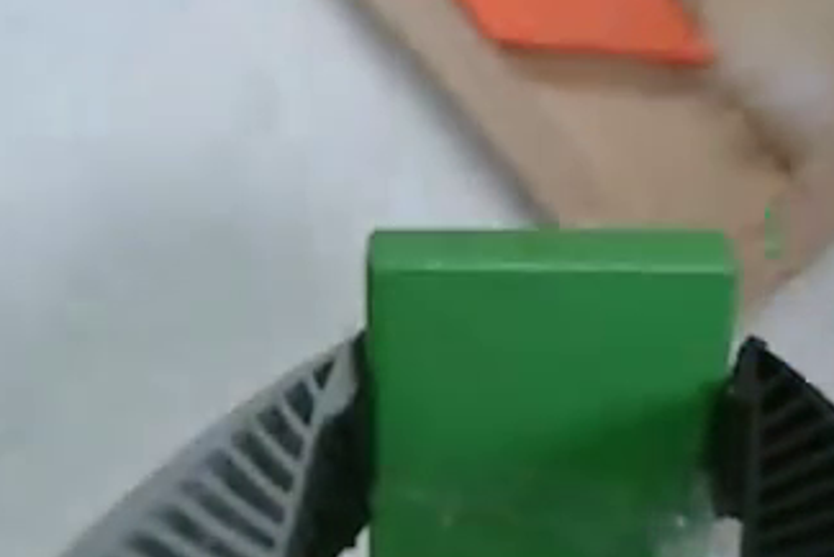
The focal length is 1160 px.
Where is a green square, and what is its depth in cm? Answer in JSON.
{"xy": [547, 368], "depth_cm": 11.5}
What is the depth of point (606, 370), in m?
0.115
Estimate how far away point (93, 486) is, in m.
0.192
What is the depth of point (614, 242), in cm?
11.5
